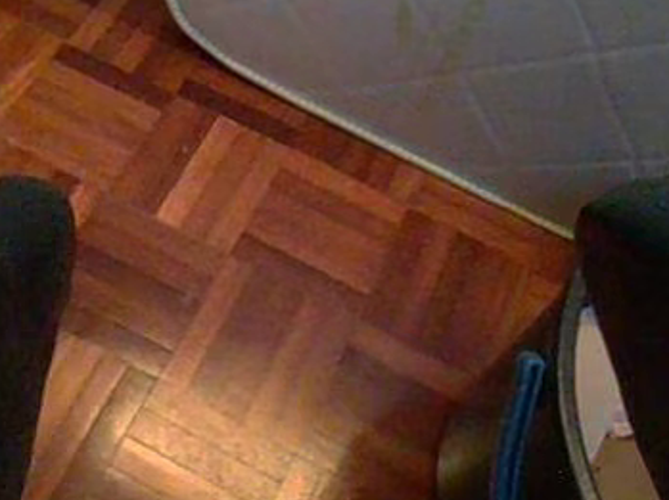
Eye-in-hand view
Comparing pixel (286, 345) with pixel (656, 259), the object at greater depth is pixel (286, 345).
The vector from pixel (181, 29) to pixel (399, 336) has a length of 36.7 cm.
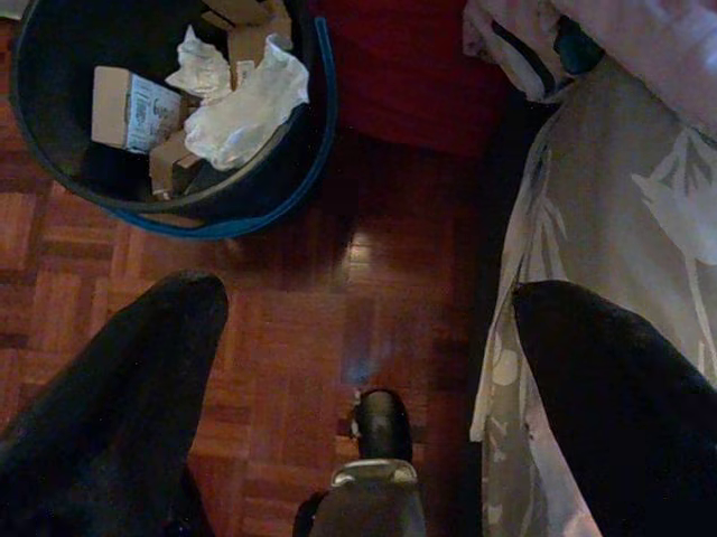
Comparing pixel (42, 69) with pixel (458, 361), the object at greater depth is pixel (458, 361).
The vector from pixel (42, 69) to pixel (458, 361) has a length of 60.0 cm.
